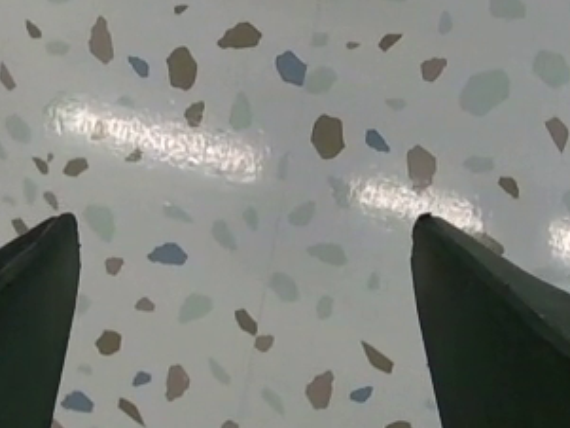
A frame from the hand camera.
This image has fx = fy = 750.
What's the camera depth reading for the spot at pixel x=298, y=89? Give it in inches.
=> 12 inches or so.
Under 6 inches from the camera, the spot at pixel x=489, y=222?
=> no
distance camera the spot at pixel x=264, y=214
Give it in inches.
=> 13 inches.
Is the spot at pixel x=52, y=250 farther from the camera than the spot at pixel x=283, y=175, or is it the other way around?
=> The farther one is the spot at pixel x=283, y=175.
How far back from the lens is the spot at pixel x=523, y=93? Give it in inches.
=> Somewhere near 11 inches.
